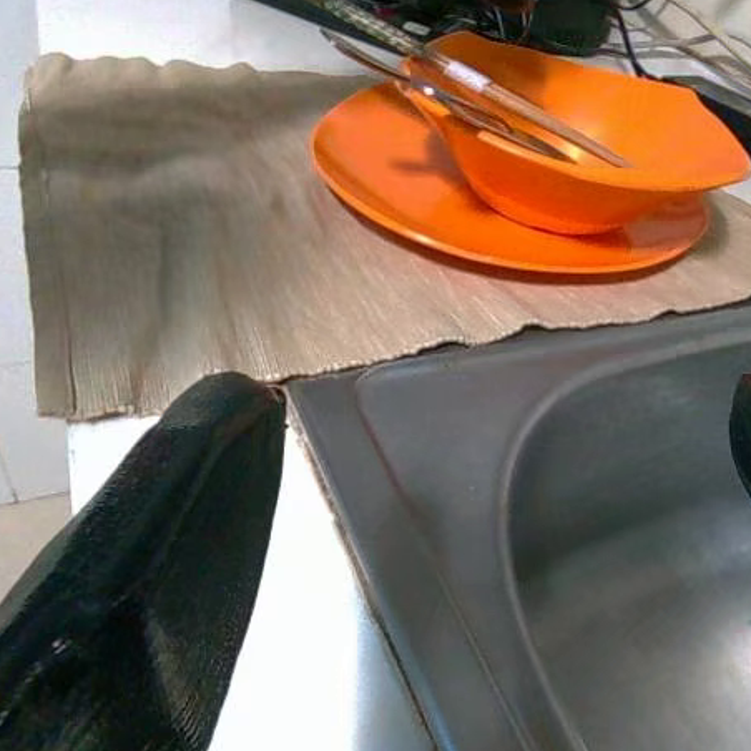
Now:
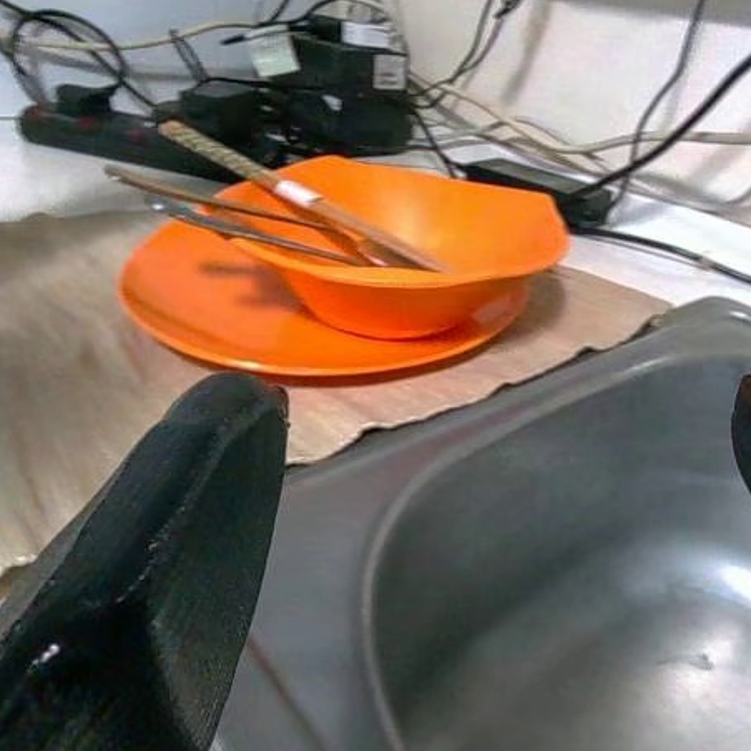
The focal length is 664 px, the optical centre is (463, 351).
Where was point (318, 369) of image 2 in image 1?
[489, 258]
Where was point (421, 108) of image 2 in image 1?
[623, 9]
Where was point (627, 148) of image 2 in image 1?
out of view
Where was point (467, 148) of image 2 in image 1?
[665, 61]
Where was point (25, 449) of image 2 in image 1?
[222, 277]
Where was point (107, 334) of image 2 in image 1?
[297, 187]
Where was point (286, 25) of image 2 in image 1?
out of view
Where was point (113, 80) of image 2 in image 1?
out of view
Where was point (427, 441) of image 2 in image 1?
[584, 349]
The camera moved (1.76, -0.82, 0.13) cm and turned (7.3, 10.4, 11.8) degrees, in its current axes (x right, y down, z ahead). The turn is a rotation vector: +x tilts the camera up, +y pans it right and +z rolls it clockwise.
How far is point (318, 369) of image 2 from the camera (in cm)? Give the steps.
In image 1: (489, 258)
Lens distortion: small
Without the rotation = (489, 258) rotated by (-7.3, -10.4, -11.8) degrees = (358, 351)
Parallax in x = 358 - 318 = 40 px
Pixels from centre = 358 - 463 = -105 px
Depth = (focal length * move right - pixels from centre * move ahead) / parallax = (664 * 1.76 - (-105) * 0.13) / 40 = (1168.64 - (-13.65)) / 40 = 1182.29 / 40 = 29.6 cm
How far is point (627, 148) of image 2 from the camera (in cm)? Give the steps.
In image 1: out of view, so can't triangulate
Depth ~ 55.7 cm
